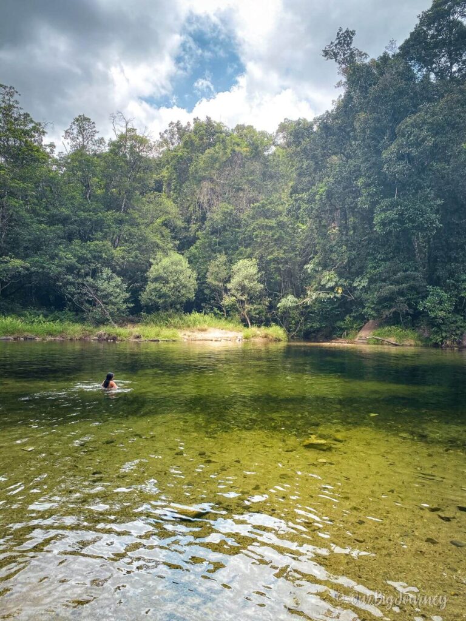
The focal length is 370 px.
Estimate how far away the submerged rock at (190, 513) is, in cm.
332.8
